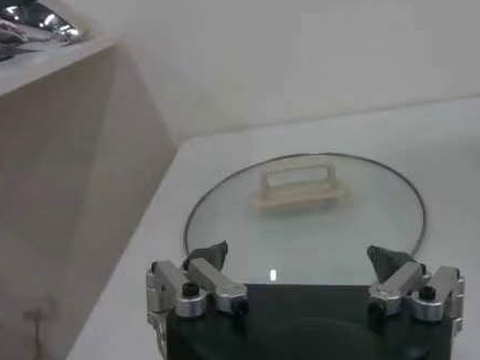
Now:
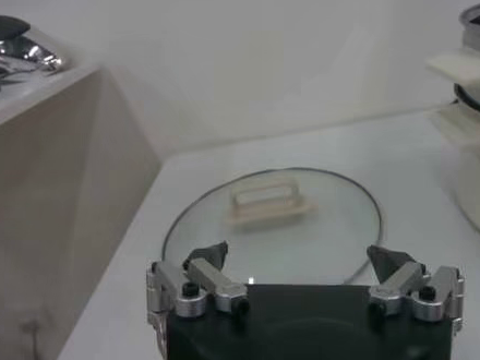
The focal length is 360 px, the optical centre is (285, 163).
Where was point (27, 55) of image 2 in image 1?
[43, 23]
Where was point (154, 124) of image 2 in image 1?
[171, 105]
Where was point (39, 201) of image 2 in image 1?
[48, 183]
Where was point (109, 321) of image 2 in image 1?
[128, 307]
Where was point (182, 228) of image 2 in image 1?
[204, 211]
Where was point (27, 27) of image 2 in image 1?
out of view
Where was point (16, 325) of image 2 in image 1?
[19, 312]
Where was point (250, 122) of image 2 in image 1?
[272, 106]
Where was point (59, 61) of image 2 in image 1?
[75, 32]
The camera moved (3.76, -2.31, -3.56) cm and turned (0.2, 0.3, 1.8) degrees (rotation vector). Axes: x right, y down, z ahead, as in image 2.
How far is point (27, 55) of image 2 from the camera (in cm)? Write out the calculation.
Match in image 1: (43, 23)
Lens distortion: small
Without the rotation = (43, 23) rotated by (-0.2, -0.3, -1.8) degrees = (36, 32)
Disparity in y = 32 - 55 = -23 px
Pixels from centre = 32 - 163 = -131 px
Depth = (focal length × move down - pixels from centre × move ahead) / disparity = (360 × (-2.31) - (-131) × (-3.56)) / (-23) = (-831.6 - 466.36) / (-23) = -1297.96 / (-23) = 56.4 cm
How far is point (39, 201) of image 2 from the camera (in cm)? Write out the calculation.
Match in image 1: (48, 183)
Lens distortion: small
Without the rotation = (48, 183) rotated by (-0.2, -0.3, -1.8) degrees = (46, 192)
Disparity in y = 192 - 201 = -9 px, too small to triangulate
Estimated depth ≈ 77.3 cm
